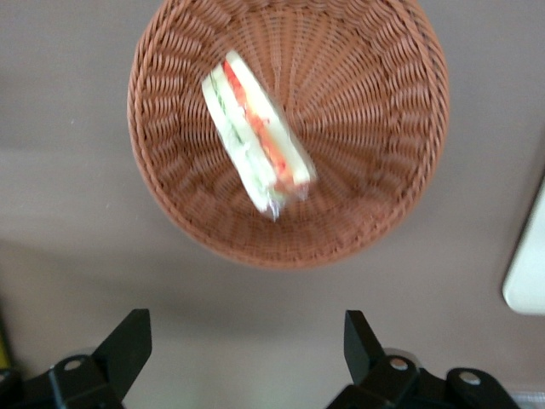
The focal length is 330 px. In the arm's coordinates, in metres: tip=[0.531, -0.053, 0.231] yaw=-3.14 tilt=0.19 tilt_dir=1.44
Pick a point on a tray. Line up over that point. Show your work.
Tray: at (527, 268)
Where the gripper would land: (267, 184)
Offset right in the picture: about 0.327 m
Offset up in the picture: about -0.113 m
Picture right, in the arm's axes = (cos(yaw), sin(yaw)) = (cos(-3.14), sin(-3.14)) = (-1.000, -0.002)
Picture up, in the arm's axes = (-sin(yaw), cos(yaw)) = (0.002, -1.000)
Move = offset right * picture right + offset up * picture up = 0.327 * (-1.000, -0.002) + (-0.113) * (0.002, -1.000) = (-0.327, 0.112) m
Goal = tip + move = (0.531, -0.053) + (-0.327, 0.112) = (0.204, 0.059) m
Distance to move = sqrt((-0.327)^2 + 0.112^2) = 0.346 m
Lined up before the move (within 0.02 m)? 0.346 >= 0.02, so no
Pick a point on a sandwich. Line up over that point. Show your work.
Sandwich: at (254, 133)
Where the gripper would land: (267, 184)
Offset right in the picture: about -0.006 m
Offset up in the picture: about 0.071 m
Picture right, in the arm's axes = (cos(yaw), sin(yaw)) = (cos(-3.14), sin(-3.14)) = (-1.000, -0.002)
Picture up, in the arm's axes = (-sin(yaw), cos(yaw)) = (0.002, -1.000)
Move = offset right * picture right + offset up * picture up = -0.006 * (-1.000, -0.002) + 0.071 * (0.002, -1.000) = (0.006, -0.071) m
Goal = tip + move = (0.531, -0.053) + (0.006, -0.071) = (0.537, -0.124) m
Distance to move = sqrt(0.006^2 + (-0.071)^2) = 0.071 m
Lined up before the move (within 0.02 m)? 0.071 >= 0.02, so no
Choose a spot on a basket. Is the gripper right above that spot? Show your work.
Basket: at (382, 196)
Where the gripper would land: (267, 184)
Offset right in the picture: about 0.123 m
Offset up in the picture: about -0.004 m
Picture right, in the arm's axes = (cos(yaw), sin(yaw)) = (cos(-3.14), sin(-3.14)) = (-1.000, -0.002)
Picture up, in the arm's axes = (-sin(yaw), cos(yaw)) = (0.002, -1.000)
Move = offset right * picture right + offset up * picture up = 0.123 * (-1.000, -0.002) + (-0.004) * (0.002, -1.000) = (-0.123, 0.004) m
Goal = tip + move = (0.531, -0.053) + (-0.123, 0.004) = (0.408, -0.049) m
Distance to move = sqrt((-0.123)^2 + 0.004^2) = 0.123 m
Lined up (within 0.02 m)? 0.123 >= 0.02, so no
